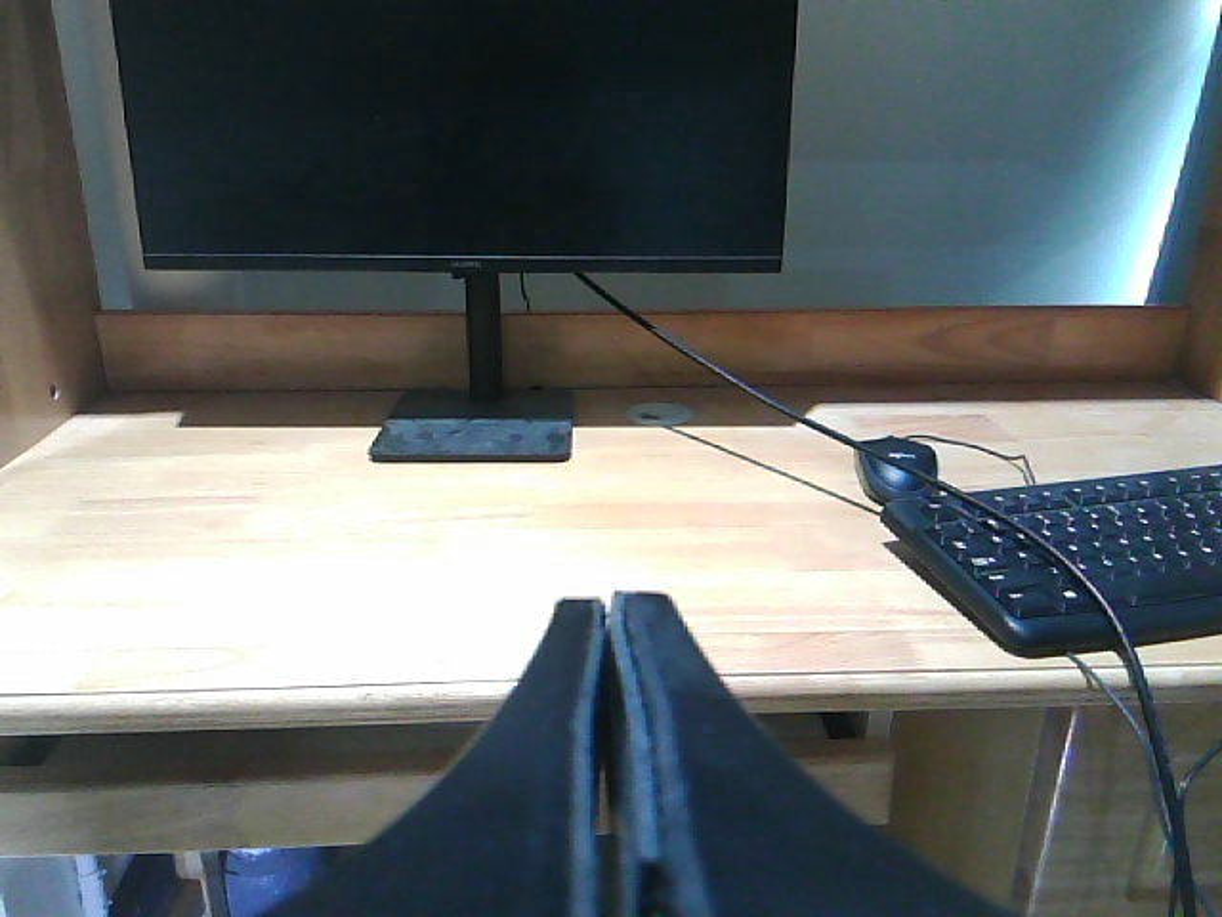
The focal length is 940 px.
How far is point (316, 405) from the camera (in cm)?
94.5
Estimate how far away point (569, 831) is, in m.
0.066
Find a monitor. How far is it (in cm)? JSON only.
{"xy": [461, 134], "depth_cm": 78.8}
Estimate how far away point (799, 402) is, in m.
0.974
